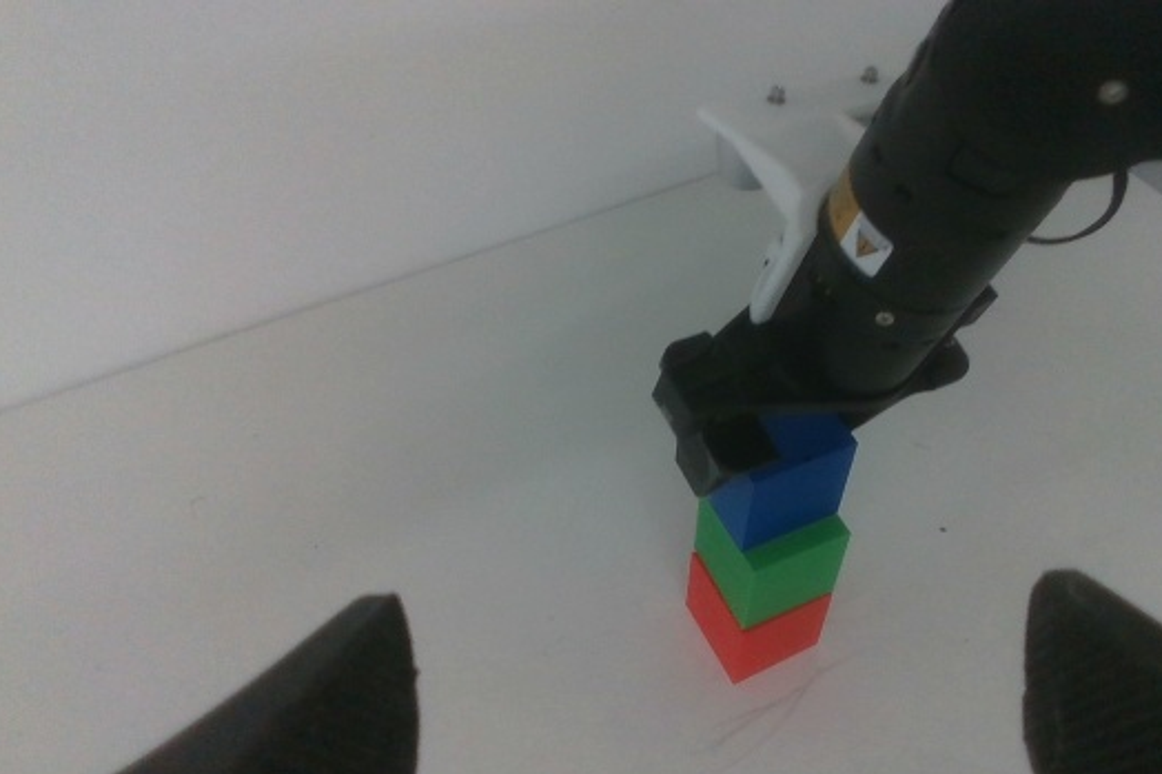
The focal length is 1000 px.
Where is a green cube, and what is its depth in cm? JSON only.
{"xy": [777, 575], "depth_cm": 43.6}
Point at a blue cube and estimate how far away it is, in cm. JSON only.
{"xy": [788, 495], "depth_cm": 41.2}
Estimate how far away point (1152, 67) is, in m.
0.23
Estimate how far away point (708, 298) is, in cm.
71.4
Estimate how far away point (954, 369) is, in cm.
39.4
